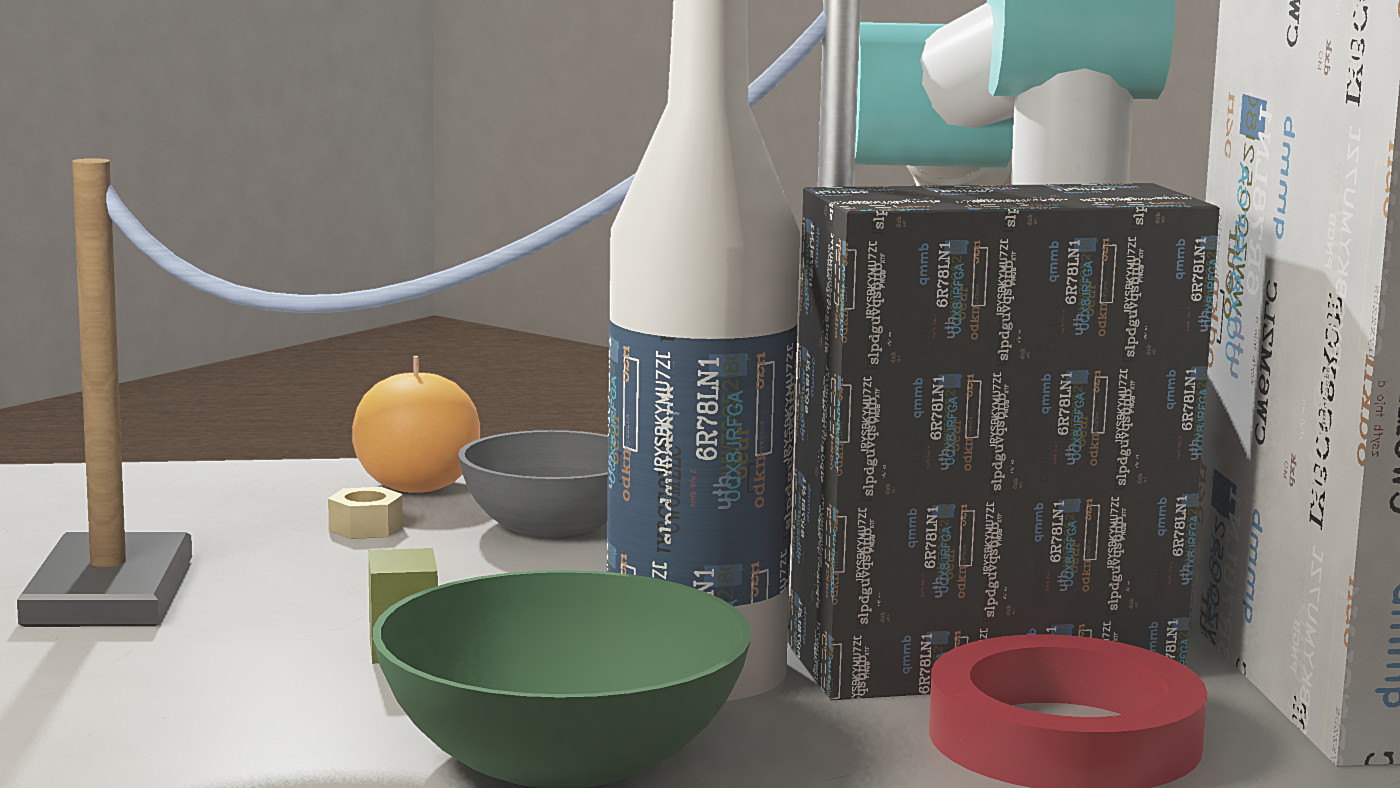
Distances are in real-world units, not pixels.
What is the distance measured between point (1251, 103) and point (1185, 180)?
11.344 feet

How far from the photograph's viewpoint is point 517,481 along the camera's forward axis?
43.04 inches

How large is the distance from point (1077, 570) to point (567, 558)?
0.903 feet

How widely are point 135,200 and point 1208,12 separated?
222.4 cm

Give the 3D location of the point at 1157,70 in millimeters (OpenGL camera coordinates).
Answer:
(238, 169, -1179)

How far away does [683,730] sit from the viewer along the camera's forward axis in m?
0.809

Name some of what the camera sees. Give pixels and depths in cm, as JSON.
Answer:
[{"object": "nut", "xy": [365, 512], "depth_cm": 111.6}, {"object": "bowl", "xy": [540, 496], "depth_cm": 109.4}]

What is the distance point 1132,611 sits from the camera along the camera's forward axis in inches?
36.92

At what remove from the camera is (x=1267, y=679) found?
36.57 inches

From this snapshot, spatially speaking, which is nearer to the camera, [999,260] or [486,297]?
[999,260]

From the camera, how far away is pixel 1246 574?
3.121 ft

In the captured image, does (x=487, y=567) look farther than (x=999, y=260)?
Yes

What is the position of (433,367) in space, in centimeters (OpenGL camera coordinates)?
(-59.0, 5.9, -500.7)

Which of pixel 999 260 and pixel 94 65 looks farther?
pixel 94 65

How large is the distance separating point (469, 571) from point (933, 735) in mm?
285

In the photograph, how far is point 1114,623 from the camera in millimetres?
937

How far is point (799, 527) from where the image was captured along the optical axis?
0.955 m

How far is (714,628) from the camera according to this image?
87.7 centimetres
